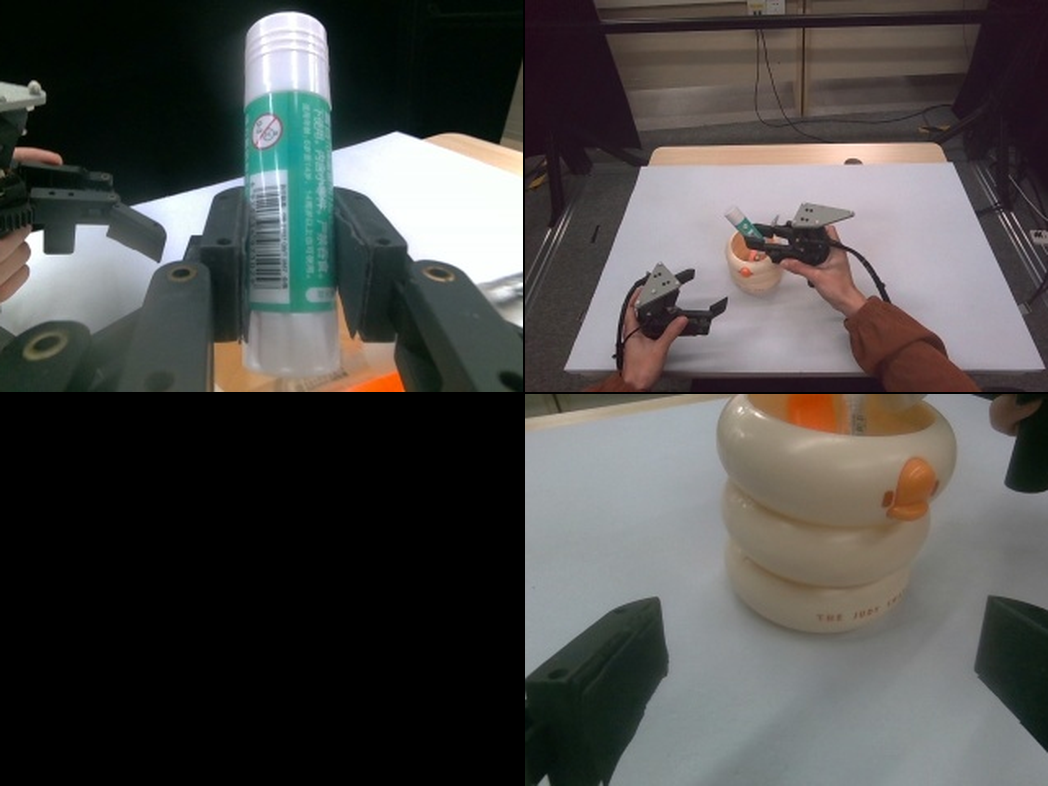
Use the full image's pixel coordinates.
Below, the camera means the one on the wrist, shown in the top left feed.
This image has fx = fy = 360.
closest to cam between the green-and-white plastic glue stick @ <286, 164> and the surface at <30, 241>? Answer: green-and-white plastic glue stick @ <286, 164>
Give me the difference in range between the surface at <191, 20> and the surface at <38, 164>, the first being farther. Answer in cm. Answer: 44.2
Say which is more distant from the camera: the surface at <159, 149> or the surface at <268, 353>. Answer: surface at <159, 149>
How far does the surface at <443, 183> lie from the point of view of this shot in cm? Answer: 36.9
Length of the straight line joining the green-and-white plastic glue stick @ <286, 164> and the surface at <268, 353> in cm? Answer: 4.6
